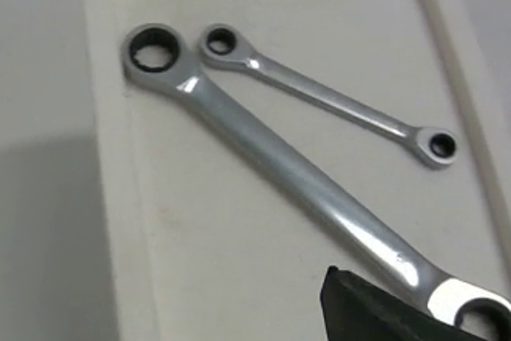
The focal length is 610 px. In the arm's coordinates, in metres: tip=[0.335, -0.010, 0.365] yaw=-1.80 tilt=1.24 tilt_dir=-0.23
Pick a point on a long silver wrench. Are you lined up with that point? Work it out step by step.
Long silver wrench: at (159, 62)
Going straight down, the gripper lands at: (156, 339)
Gap right in the image ~ 0.001 m
Gap up in the image ~ 0.142 m
Image right, in the arm's axes = (cos(yaw), sin(yaw)) = (cos(-1.80), sin(-1.80)) = (-0.227, -0.974)
Image up, in the arm's axes = (-sin(yaw), cos(yaw)) = (0.974, -0.227)
Move = gap right * image right + gap up * image up = 0.001 * (-0.227, -0.974) + 0.142 * (0.974, -0.227) = (0.138, -0.033) m
Target = tip + move = (0.335, -0.010) + (0.138, -0.033) = (0.473, -0.043) m
Distance to move = sqrt(0.138**2 + (-0.033)**2) = 0.142 m
Lined up (within 0.02 m)? 0.142 >= 0.02, so no
